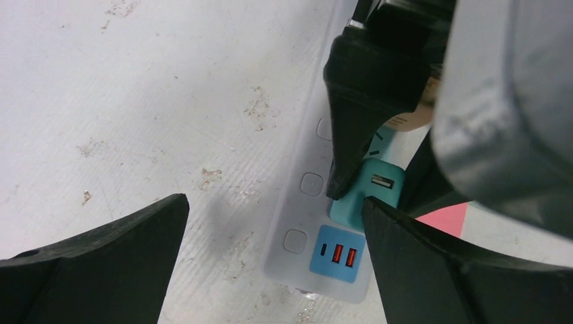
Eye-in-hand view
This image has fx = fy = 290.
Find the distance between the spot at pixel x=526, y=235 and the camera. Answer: 246 millimetres or so.
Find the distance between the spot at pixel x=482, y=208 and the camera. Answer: 247 millimetres or so.
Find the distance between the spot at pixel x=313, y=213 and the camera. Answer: 206 millimetres or so.
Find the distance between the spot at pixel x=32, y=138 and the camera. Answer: 227 millimetres or so.
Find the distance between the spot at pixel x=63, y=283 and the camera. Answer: 67 millimetres or so.
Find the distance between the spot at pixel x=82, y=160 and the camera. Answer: 228 millimetres or so.
